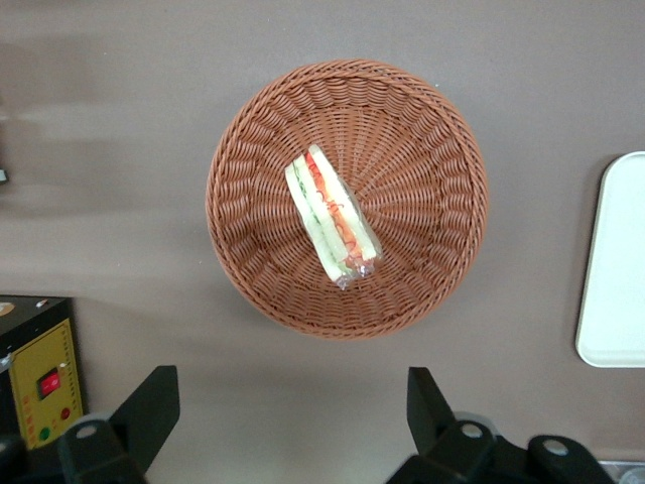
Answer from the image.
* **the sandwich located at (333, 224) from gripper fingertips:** 21.1cm
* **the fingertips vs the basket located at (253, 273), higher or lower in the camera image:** lower
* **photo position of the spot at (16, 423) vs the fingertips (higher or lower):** lower
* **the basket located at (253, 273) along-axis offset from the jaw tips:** 28.1cm
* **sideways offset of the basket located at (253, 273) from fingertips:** 6.8cm left
